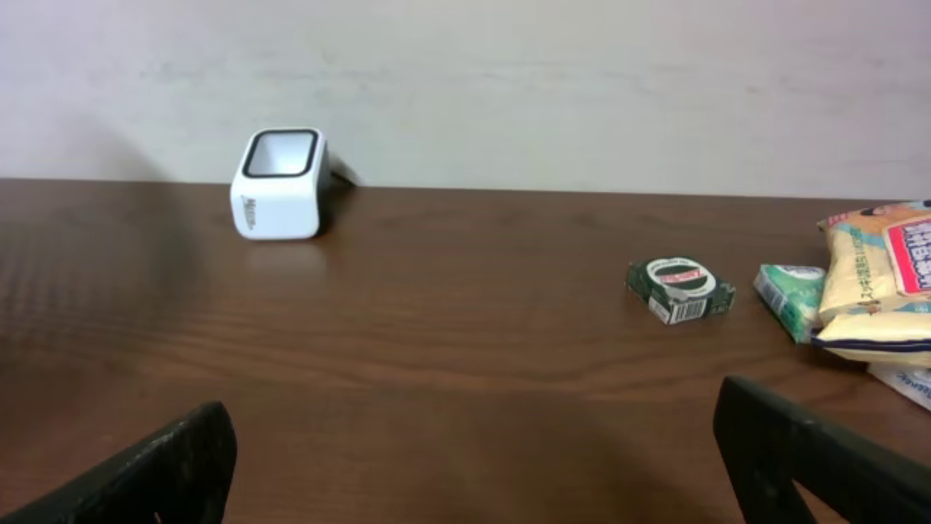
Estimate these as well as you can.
- pos of the green packet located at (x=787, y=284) relative to cam, x right, y down, z forward, in centimetres
= 26.4, 2.0, 37.9
